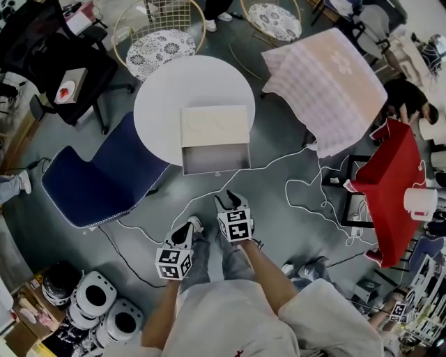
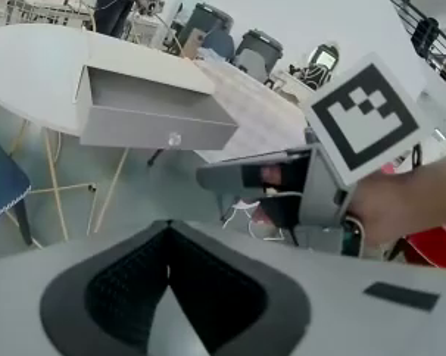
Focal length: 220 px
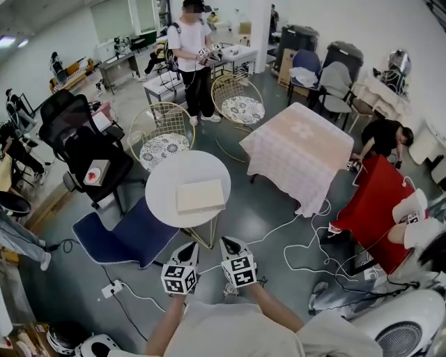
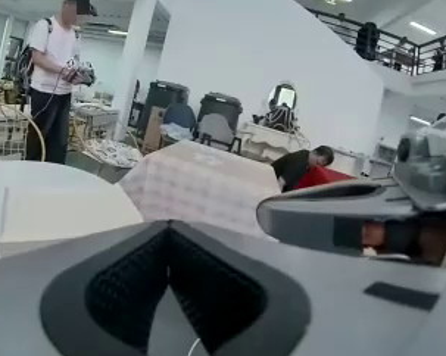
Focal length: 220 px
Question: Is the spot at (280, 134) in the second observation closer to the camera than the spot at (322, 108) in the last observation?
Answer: yes

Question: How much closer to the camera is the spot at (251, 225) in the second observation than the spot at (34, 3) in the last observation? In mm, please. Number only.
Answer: 1422

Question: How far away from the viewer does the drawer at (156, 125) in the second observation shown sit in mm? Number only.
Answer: 260

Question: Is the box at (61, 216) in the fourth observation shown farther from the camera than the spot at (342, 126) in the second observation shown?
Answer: yes

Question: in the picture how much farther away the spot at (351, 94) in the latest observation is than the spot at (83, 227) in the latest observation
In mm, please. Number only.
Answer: 3290

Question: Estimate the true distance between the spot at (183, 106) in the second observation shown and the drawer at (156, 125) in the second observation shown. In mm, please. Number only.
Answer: 149

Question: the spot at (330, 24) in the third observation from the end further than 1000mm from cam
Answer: yes

